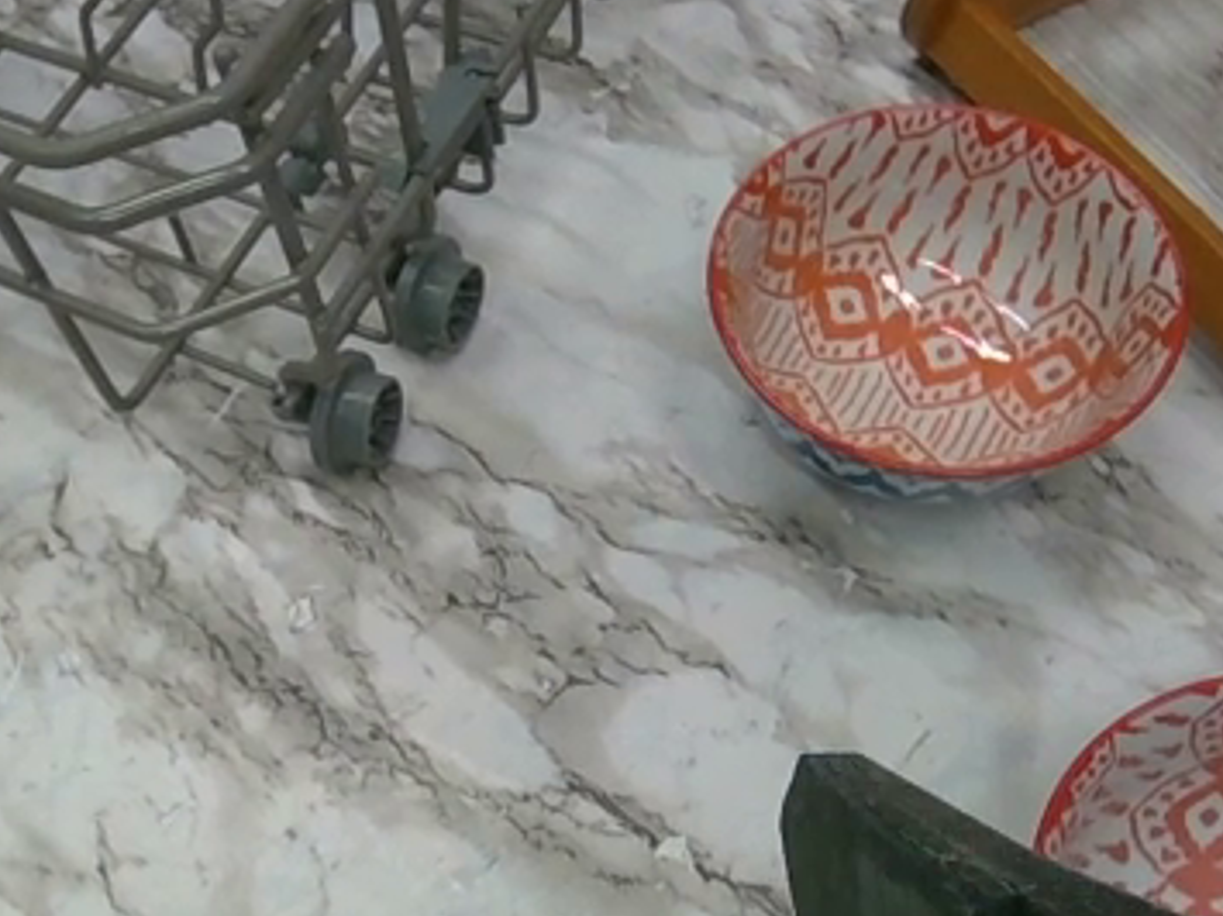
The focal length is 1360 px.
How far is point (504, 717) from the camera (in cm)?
36.7
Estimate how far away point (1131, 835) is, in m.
0.31
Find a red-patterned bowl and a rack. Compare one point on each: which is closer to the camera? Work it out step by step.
Red-patterned bowl: at (945, 294), depth ≈ 39.1 cm
Rack: at (149, 56), depth ≈ 49.3 cm
Depths: 39.1 < 49.3
Closer to the camera: red-patterned bowl
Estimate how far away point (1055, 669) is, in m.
0.35
